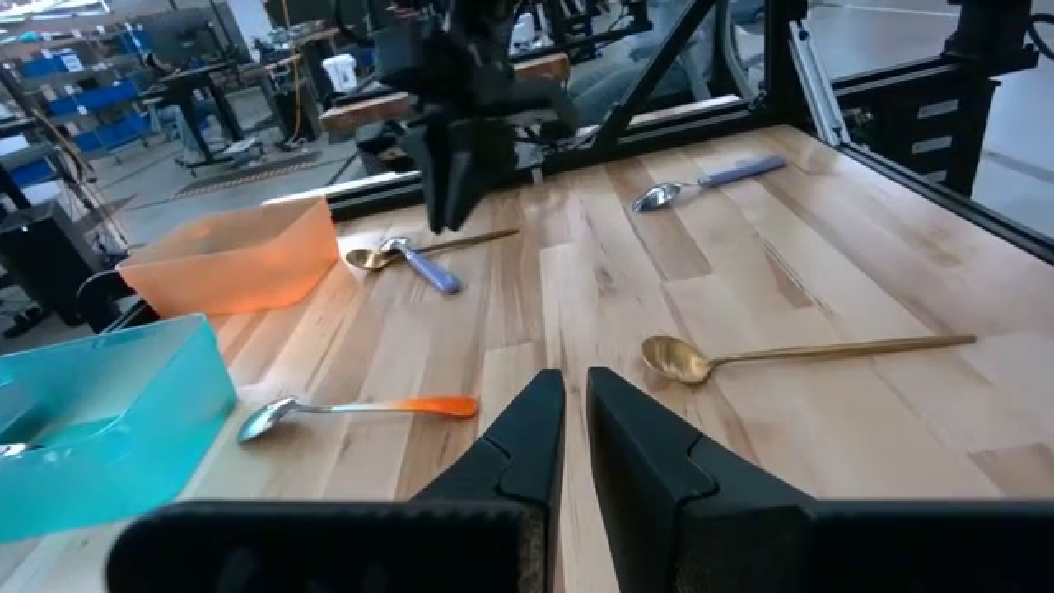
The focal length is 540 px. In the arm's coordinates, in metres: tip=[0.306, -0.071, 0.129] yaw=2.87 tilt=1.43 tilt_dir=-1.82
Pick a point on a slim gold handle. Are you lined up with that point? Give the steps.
Slim gold handle: pixel (862, 348)
Where the gripper would land if it went straight down: below the picture
Error right in the picture ≈ 0.154 m
Error up in the picture ≈ 0.163 m
Picture right, in the arm's axes = (cos(yaw), sin(yaw)) = (cos(2.87), sin(2.87)) = (-0.963, 0.268)
Picture up, in the arm's axes = (-sin(yaw), cos(yaw)) = (-0.268, -0.963)
Move = error right × picture right + error up × picture up = 0.154 × (-0.963, 0.268) + 0.163 × (-0.268, -0.963) = (-0.192, -0.116) m
New position = tip + move = (0.306, -0.071) + (-0.192, -0.116) = (0.114, -0.187) m
Distance to move = √((-0.192)² + (-0.116)²) = 0.224 m
Lined up (within 0.02 m)? 0.224 ≥ 0.02, so no
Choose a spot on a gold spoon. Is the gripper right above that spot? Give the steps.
Gold spoon: pixel (676, 359)
Where the gripper would land if it went straight down: below the picture
Error right in the picture ≈ 0.052 m
Error up in the picture ≈ 0.172 m
Picture right, in the arm's axes = (cos(yaw), sin(yaw)) = (cos(2.87), sin(2.87)) = (-0.963, 0.268)
Picture up, in the arm's axes = (-sin(yaw), cos(yaw)) = (-0.268, -0.963)
Move = error right × picture right + error up × picture up = 0.052 × (-0.963, 0.268) + 0.172 × (-0.268, -0.963) = (-0.096, -0.152) m
New position = tip + move = (0.306, -0.071) + (-0.096, -0.152) = (0.210, -0.223) m
Distance to move = √((-0.096)² + (-0.152)²) = 0.180 m
Lined up (within 0.02 m)? 0.180 ≥ 0.02, so no
